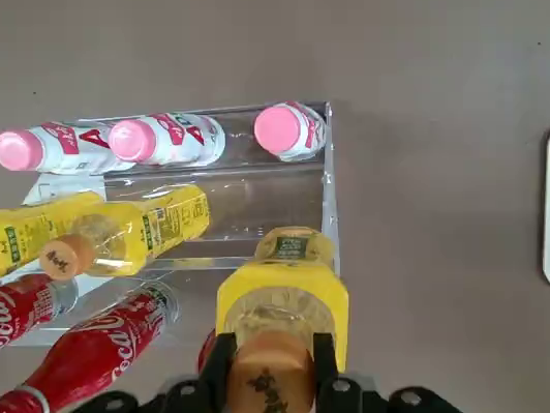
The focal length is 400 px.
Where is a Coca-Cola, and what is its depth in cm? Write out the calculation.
Pixel: (2, 312)
Edges: (1, 286), (25, 332)
Apparent span = √((25 − 1)² + (332 − 286)²) = 52 px
True span ≈ 4.0 cm
Depth = focal length × true span ÷ apparent span = 400 × 4.0 ÷ 52 = 30.8 cm
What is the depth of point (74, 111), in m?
0.588
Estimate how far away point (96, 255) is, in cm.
29.6
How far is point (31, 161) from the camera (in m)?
0.395
